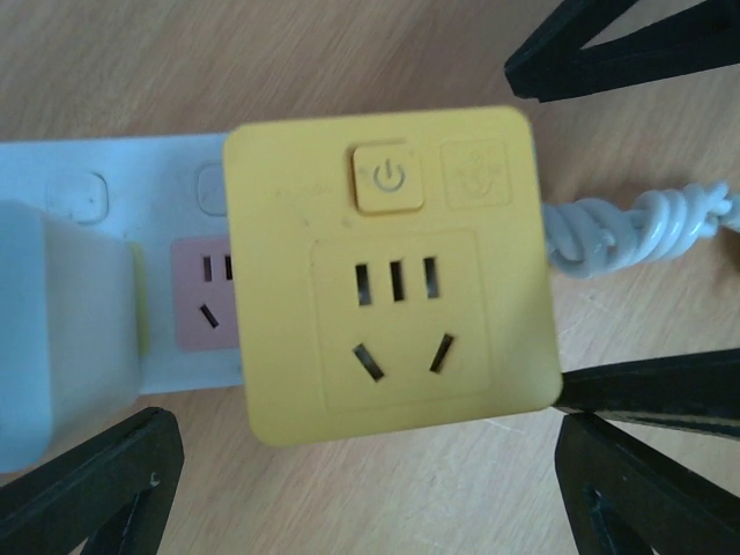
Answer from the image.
If you stretched a string from the yellow cube plug seen at 393,272 straight to the white adapter seen at 58,330, how long would it be? Roughly is fine.
~6 centimeters.
Based on this photo, what's the distance between the long white power strip seen at 127,174 and the point at 557,377? Roughly is fine.
~13 centimeters.
What's the z-distance of the yellow cube plug seen at 393,272 from the camera? Roughly is fine.
~8 centimeters.
Where along the depth axis is the long white power strip seen at 127,174, counting from the camera? Roughly is fine.
~13 centimeters.
How far off is the white adapter seen at 58,330 from whoever took this picture? Roughly is fine.
~8 centimeters.
